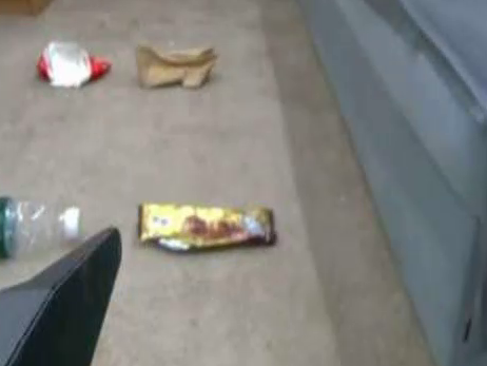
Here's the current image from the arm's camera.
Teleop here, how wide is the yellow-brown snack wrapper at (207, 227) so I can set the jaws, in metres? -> The yellow-brown snack wrapper at (207, 227) measures 0.064 m across.
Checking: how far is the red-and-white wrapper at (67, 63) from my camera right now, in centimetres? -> The red-and-white wrapper at (67, 63) sits 116.5 cm from the camera.
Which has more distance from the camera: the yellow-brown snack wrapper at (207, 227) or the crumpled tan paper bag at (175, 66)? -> For the crumpled tan paper bag at (175, 66) versus the yellow-brown snack wrapper at (207, 227), the deeper object is the crumpled tan paper bag.
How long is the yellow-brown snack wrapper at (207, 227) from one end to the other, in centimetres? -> The maximum extent of the yellow-brown snack wrapper at (207, 227) is roughly 20.0 cm.
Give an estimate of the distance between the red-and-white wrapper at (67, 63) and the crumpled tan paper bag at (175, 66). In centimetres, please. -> In the real scene, the red-and-white wrapper at (67, 63) and the crumpled tan paper bag at (175, 66) are separated by 23.8 cm, point to point.
